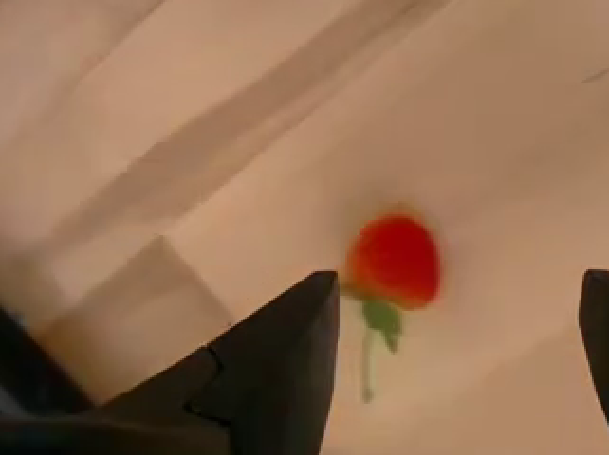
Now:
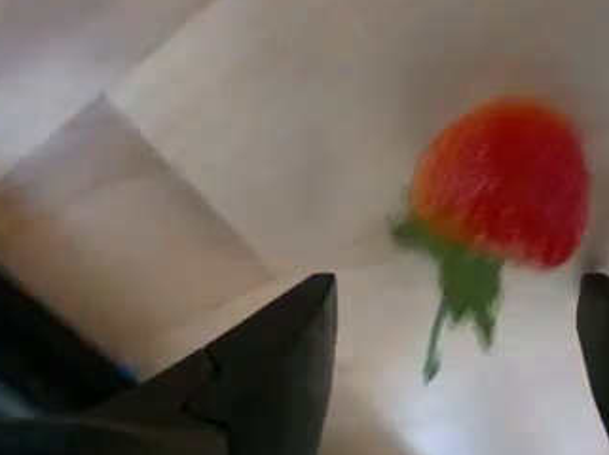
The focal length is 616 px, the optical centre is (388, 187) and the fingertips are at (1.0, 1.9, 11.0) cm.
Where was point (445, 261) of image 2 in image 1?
[366, 302]
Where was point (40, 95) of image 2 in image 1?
[116, 242]
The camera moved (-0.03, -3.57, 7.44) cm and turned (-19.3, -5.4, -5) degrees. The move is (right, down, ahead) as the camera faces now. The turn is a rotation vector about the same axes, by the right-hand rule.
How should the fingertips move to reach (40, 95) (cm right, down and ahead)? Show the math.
Match in image 1: (116, 242)
Lens distortion: small
Corrected for the turn = (116, 242) rotated by (19.3, 5.4, 5) degrees = (181, 11)
Shift in x = 181 - 40 = 141 px
Pixels from centre = 181 - 388 = -207 px
Depth = (focal length * move right - pixels from centre * move ahead) / shift = (616 * (-0.03) - (-207) * 7.44) / 141 = (-18.48 - (-1540.08)) / 141 = 1521.6 / 141 = 10.8 cm
Right of the camera = (x - centre x) * depth / focal length = (40 - 388) * 10.8 / 616 = -6.1 cm
Down from the camera = (y - centre y) * depth / focal length = (95 - 187) * 10.8 / 616 = -1.6 cm
From the fingertips = (right, down, depth) - fingertips = (-6.1, -1.6, 10.8) - (1.0, 1.9, 11.0) = (-7.1, -3.5, -0.2) cm
Between the fingers? no
